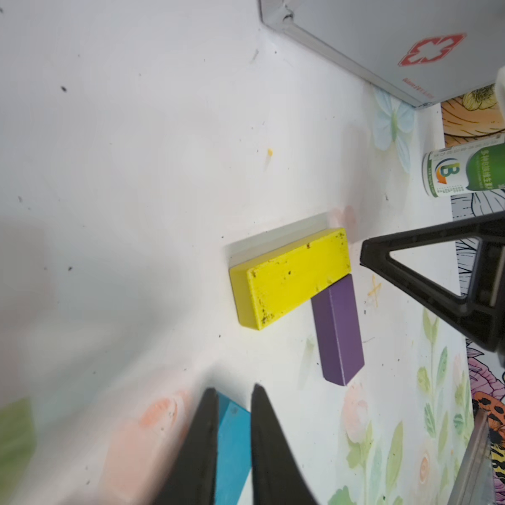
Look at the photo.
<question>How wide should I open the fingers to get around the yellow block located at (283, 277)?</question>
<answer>Best guess: 0.03 meters.</answer>
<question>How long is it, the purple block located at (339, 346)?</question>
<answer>It measures roughly 0.06 meters.</answer>
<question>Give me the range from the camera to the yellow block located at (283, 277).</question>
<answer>The camera is 0.15 meters from the yellow block located at (283, 277).</answer>
